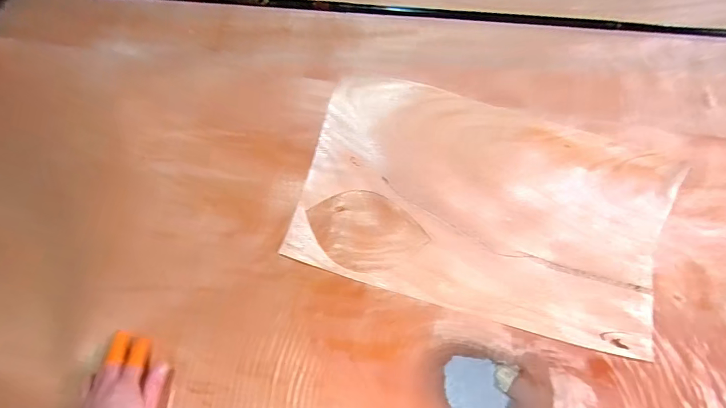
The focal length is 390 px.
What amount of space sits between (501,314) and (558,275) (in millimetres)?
103

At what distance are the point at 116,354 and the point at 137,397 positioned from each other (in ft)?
0.24

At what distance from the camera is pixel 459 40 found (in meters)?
0.76

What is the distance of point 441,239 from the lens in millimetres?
571

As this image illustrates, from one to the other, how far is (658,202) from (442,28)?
1.583ft

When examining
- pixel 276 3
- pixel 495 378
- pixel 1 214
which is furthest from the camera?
pixel 1 214

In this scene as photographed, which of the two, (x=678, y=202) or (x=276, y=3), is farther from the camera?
(x=276, y=3)

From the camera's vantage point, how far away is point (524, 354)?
0.52m

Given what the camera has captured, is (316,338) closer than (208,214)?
Yes

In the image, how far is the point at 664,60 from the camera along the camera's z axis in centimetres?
70.1

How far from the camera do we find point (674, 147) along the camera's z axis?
21.36 inches

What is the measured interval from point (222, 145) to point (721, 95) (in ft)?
2.82

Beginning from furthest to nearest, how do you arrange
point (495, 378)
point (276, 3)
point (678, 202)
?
point (276, 3) > point (678, 202) > point (495, 378)

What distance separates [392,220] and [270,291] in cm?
20.6

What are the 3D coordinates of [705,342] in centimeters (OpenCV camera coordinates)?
(44.0, 17.8, 50.4)

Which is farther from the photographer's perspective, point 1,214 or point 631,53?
point 1,214

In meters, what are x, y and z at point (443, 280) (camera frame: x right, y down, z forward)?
(0.115, 0.109, 0.557)

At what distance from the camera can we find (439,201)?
58.3 cm

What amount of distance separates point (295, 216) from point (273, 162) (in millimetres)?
90

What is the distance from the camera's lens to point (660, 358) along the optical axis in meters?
0.50

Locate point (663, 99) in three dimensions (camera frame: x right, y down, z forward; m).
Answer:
(0.512, -0.179, 0.667)

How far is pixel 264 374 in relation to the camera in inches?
20.94

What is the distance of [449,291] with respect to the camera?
55.2 cm
